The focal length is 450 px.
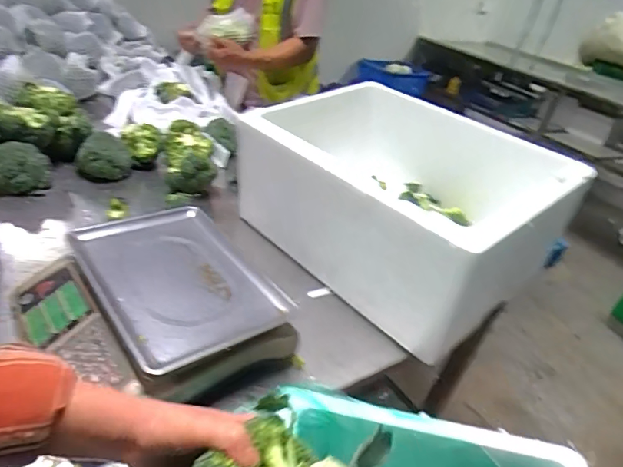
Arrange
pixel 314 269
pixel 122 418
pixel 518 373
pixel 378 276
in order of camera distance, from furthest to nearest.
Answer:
pixel 518 373 > pixel 314 269 > pixel 378 276 > pixel 122 418

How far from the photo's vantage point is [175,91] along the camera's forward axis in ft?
4.704

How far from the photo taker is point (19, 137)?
96.0 cm

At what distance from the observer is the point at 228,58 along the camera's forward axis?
1.361 metres

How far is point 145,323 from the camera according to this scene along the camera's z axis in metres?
0.604

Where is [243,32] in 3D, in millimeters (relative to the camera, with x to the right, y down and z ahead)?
(-214, -633, 1415)

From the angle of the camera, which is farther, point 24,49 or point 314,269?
point 24,49

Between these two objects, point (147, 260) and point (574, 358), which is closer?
point (147, 260)

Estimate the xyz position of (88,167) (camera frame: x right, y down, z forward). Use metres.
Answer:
(-0.534, -0.157, 1.054)

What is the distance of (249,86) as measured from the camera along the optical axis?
1.501 metres

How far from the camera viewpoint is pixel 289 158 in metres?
0.854

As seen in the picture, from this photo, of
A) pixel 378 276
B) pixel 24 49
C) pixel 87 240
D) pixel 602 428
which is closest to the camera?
pixel 87 240

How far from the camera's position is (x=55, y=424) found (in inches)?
12.96

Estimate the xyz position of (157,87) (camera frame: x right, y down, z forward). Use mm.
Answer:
(-497, -473, 1434)

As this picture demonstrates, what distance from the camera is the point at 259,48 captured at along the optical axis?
4.653ft

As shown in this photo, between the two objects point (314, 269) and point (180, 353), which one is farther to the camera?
point (314, 269)

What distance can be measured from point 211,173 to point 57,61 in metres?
0.696

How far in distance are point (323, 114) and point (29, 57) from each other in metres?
0.931

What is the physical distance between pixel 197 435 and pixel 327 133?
32.32 inches

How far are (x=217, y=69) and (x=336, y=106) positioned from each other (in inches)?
25.67

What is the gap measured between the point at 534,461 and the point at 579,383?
5.157 feet

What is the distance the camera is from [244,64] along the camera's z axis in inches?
54.68

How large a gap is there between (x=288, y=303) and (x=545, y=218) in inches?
16.86
